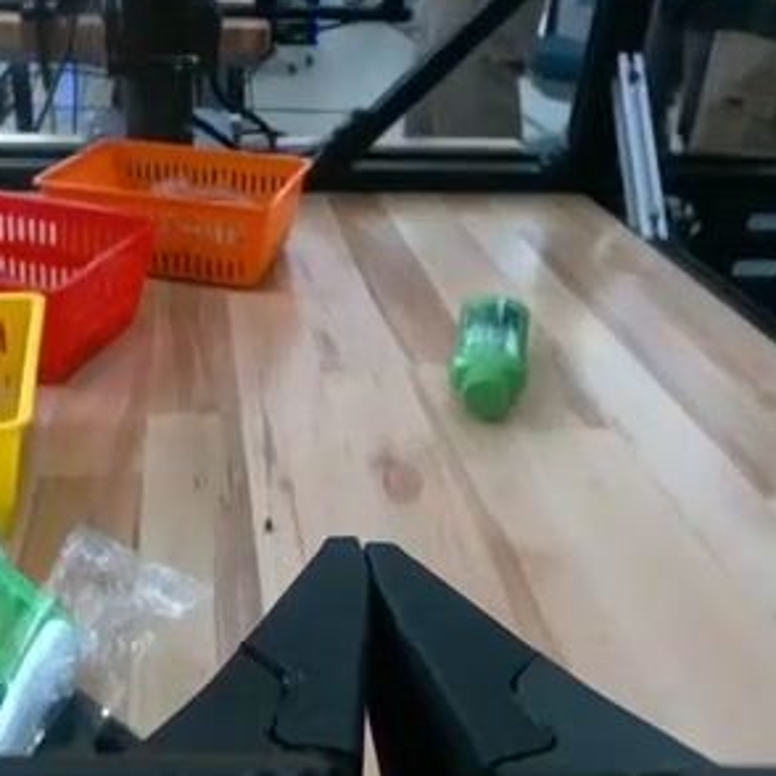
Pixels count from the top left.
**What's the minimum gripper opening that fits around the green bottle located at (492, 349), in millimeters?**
41

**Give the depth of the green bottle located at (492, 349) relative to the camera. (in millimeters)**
483

